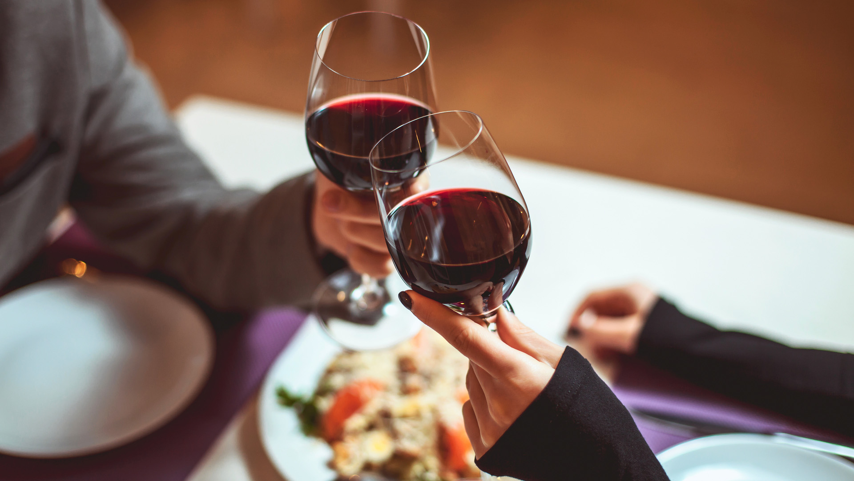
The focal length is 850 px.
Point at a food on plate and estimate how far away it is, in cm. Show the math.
Location: (392, 411)
Opposite edges: (279, 401), (462, 417)
Size in the image = sqrt((462 - 279)^2 + (417 - 401)^2) = 184 px
Real size: about 14.6 cm
Depth = focal length * real size / size in the image = 850 * 14.6 / 184 = 67.4 cm
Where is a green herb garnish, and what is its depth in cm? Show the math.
Location: (301, 409)
Opposite edges: (280, 386), (319, 434)
Size in the image = sqrt((319 - 280)^2 + (434 - 386)^2) = 62 px
Real size: about 4.8 cm
Depth = focal length * real size / size in the image = 850 * 4.8 / 62 = 65.8 cm
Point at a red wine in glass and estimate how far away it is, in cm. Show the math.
Location: (460, 245)
Opposite edges: (387, 234), (529, 255)
Size in the image = sqrt((529 - 387)^2 + (255 - 234)^2) = 144 px
Real size: about 8.3 cm
Depth = focal length * real size / size in the image = 850 * 8.3 / 144 = 49.0 cm
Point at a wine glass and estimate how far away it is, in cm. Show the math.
Location: (344, 138)
Opposite edges: (357, 348), (367, 12)
Size in the image = sqrt((367 - 357)^2 + (348 - 12)^2) = 336 px
Real size: about 22.5 cm
Depth = focal length * real size / size in the image = 850 * 22.5 / 336 = 56.9 cm
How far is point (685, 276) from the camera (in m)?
0.849
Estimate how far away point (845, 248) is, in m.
0.862
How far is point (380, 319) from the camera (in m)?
0.711
